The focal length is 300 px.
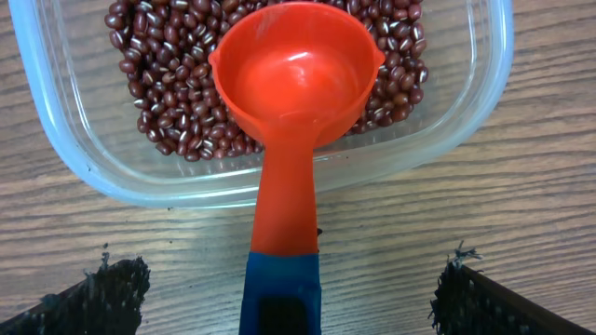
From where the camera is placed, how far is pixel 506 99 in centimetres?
17.3

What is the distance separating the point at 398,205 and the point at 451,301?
9.1cm

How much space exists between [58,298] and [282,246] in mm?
52

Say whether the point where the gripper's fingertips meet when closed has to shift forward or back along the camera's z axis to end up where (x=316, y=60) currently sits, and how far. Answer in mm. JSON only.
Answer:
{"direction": "forward", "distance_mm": 34}

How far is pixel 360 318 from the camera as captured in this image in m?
0.183

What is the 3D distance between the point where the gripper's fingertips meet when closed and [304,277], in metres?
0.015

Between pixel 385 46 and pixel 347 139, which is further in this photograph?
pixel 347 139

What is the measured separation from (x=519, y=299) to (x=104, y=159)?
0.126 metres

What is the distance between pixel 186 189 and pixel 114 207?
10.0cm

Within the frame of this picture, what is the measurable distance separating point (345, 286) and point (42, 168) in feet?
0.620

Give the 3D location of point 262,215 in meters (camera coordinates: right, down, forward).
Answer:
(-0.010, 0.014, 0.088)

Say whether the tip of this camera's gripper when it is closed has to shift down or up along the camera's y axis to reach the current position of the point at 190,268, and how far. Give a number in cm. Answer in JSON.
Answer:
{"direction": "down", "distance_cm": 2.6}

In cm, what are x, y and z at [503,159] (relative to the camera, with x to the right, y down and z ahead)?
(12.2, -0.4, 17.6)

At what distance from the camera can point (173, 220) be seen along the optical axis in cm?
17.6

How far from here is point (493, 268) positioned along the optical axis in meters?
0.181

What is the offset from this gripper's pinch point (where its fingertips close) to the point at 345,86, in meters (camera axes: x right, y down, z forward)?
(0.021, -0.067, 0.028)

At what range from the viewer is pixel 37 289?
0.178m

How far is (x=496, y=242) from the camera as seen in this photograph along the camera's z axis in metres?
0.180

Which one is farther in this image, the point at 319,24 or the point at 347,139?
the point at 347,139

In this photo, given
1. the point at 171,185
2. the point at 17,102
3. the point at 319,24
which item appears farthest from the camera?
the point at 17,102

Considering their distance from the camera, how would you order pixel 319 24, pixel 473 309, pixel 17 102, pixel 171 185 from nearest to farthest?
pixel 473 309 < pixel 171 185 < pixel 319 24 < pixel 17 102

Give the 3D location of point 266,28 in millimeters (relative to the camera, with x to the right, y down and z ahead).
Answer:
(-12, -58, 126)

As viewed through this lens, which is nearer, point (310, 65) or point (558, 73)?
point (310, 65)

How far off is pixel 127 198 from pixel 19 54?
138 mm

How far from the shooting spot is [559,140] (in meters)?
0.175

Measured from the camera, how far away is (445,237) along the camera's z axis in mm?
179

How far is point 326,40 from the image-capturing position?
0.127 metres
